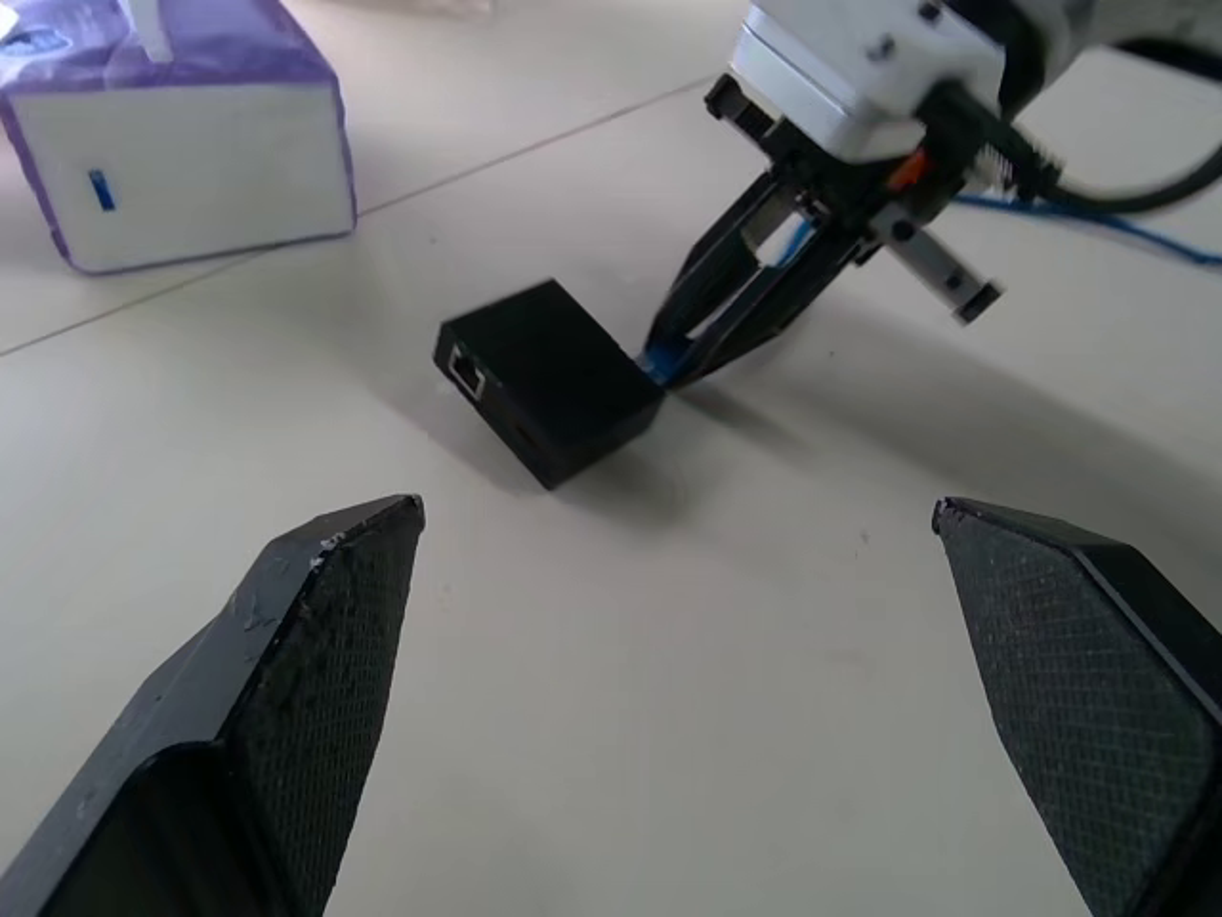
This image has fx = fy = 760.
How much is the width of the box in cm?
6.2 cm

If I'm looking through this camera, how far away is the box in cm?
22.9 cm

